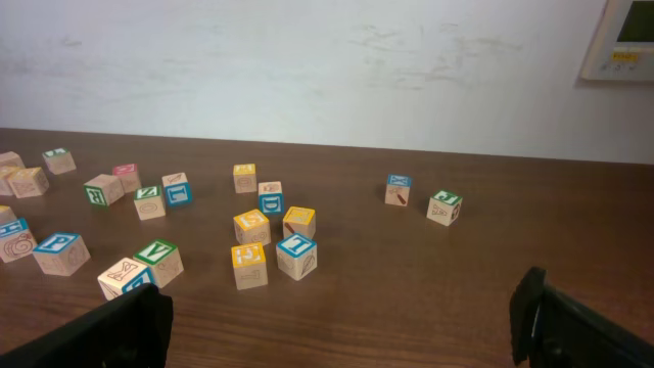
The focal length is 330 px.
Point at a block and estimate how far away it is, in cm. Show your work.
Position in the image: (59, 254)
Edges: (51, 236), (73, 272)
Size in the image = sqrt((73 - 51)^2 + (272 - 236)^2) = 42 px
Actual size: about 4.3 cm
Distance from the camera = focal length * actual size / size in the image = 330 * 4.3 / 42 = 33.8 cm
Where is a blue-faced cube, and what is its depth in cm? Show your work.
Position in the image: (271, 197)
Edges: (271, 182), (271, 214)
Size in the image = 214 - 182 = 32 px
Actual size: about 4.1 cm
Distance from the camera = focal length * actual size / size in the image = 330 * 4.1 / 32 = 42.3 cm
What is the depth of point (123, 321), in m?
0.07
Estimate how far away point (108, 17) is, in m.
0.56
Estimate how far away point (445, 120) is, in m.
0.59
